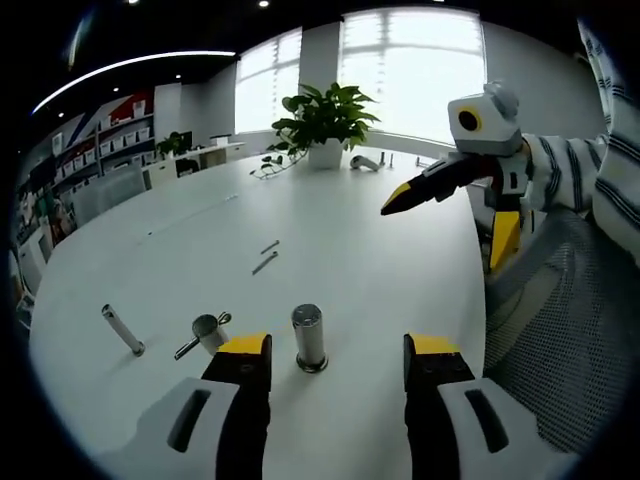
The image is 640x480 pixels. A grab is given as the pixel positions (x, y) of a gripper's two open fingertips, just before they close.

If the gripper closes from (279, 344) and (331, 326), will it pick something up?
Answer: Yes

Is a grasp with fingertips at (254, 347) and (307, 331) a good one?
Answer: No

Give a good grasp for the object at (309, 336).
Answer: [[287, 360], [333, 325]]

